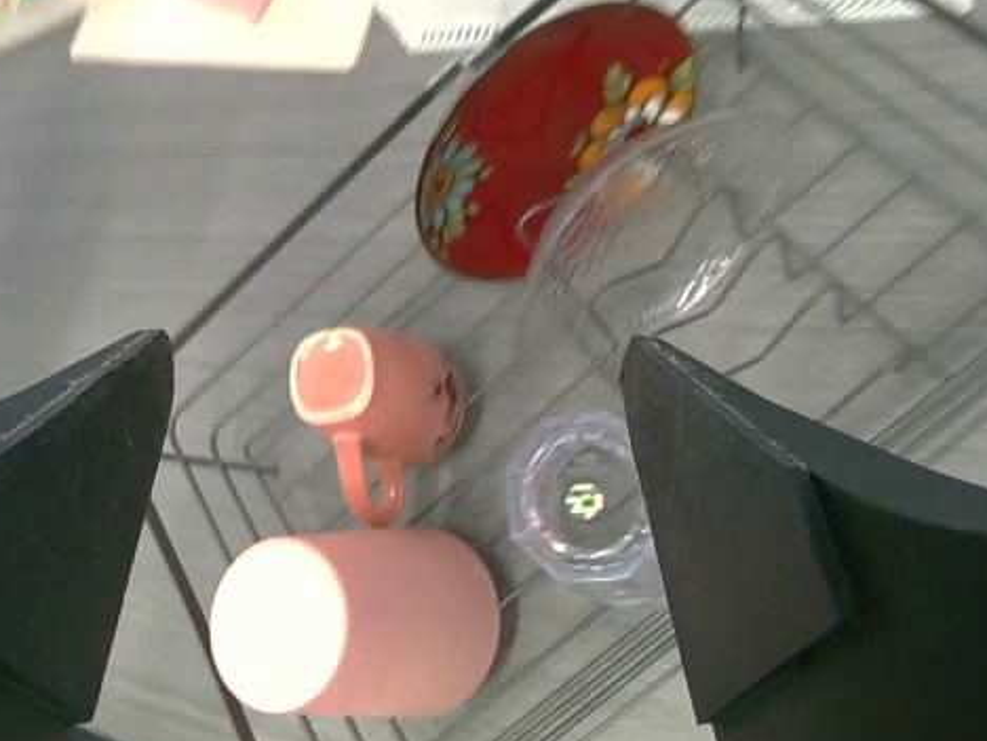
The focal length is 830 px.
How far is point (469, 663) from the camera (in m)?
0.368
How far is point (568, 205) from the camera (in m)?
0.318
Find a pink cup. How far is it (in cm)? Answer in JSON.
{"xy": [355, 623], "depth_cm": 29.5}
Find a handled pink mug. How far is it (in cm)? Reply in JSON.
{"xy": [374, 387], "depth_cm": 36.5}
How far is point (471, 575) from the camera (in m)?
0.384
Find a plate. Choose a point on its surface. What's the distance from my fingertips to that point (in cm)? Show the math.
Where the fingertips would meet: at (392, 358), depth ~ 14.9 cm
Plate: at (604, 74), depth ~ 38.9 cm
Ahead = object depth - fingertip depth = 38.9 - 14.9 = 24.0 cm
Right of the fingertips ~ 9.5 cm
Down from the fingertips ~ -10.4 cm
Total distance = sqrt(ahead**2 + right**2 + down**2) = sqrt(24.0**2 + 9.5**2 + (-10.4)**2) = 27.8 cm
